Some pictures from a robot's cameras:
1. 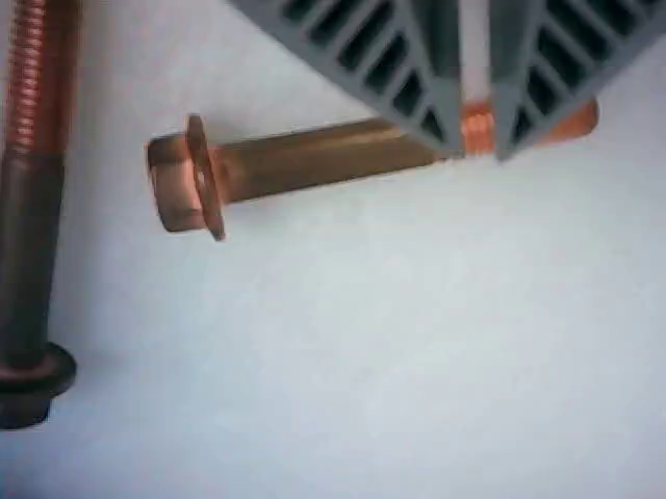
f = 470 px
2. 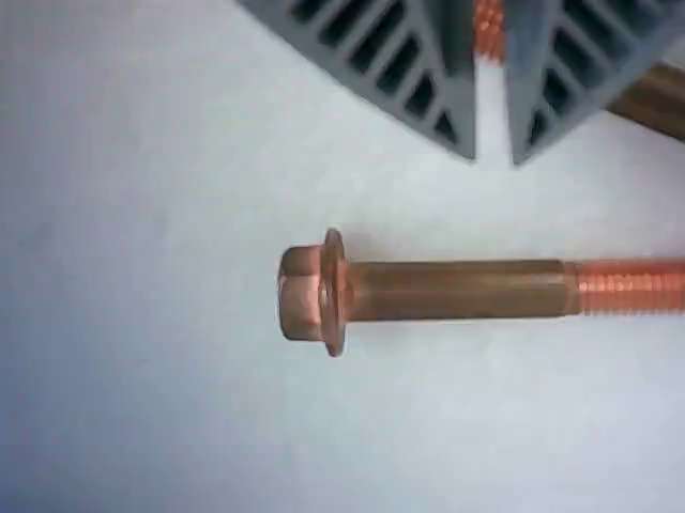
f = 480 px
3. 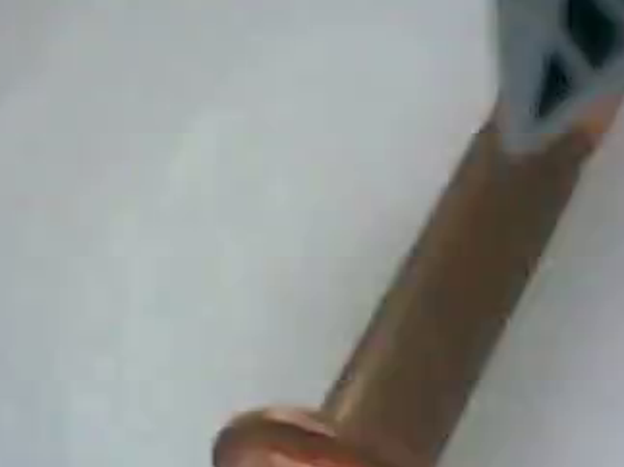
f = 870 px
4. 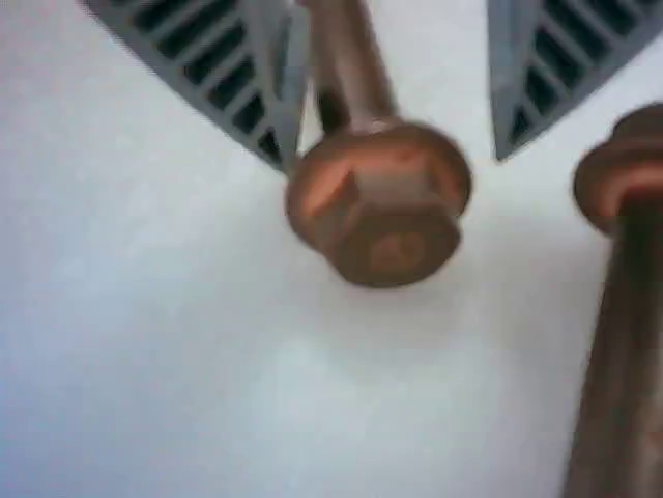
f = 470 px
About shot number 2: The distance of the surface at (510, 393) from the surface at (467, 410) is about 2 centimeters.
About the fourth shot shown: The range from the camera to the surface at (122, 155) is 14 centimeters.
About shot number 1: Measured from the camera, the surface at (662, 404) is 14 centimeters away.
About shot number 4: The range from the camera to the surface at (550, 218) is 14 centimeters.
